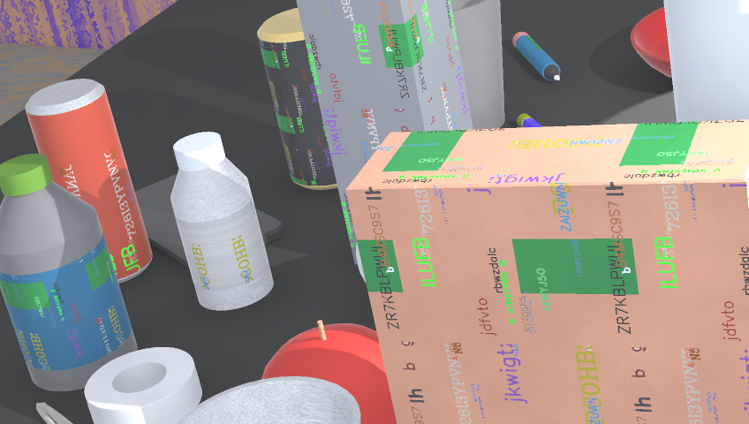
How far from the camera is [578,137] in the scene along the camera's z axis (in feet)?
1.944

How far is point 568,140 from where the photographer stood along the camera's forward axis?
59.2cm

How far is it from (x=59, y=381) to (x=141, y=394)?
8.0 centimetres

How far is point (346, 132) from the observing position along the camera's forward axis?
2.963ft

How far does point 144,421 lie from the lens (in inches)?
31.87

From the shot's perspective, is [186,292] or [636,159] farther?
[186,292]

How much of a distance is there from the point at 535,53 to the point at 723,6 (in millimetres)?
626

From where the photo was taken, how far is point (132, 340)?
2.942 feet

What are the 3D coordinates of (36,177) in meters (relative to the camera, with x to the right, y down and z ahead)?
(-0.194, -0.020, 0.838)

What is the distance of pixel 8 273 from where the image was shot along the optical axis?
84.5 cm

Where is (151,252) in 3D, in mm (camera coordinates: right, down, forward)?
(-155, 28, 1010)

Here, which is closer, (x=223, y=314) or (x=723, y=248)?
(x=723, y=248)

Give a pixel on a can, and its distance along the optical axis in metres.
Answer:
(92,165), 0.952 metres

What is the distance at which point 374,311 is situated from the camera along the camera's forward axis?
0.616 metres

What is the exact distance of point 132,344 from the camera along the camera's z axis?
894mm

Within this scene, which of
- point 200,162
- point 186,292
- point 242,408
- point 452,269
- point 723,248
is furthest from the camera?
point 186,292

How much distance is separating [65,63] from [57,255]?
393.5 cm

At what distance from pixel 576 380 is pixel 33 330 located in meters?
0.386
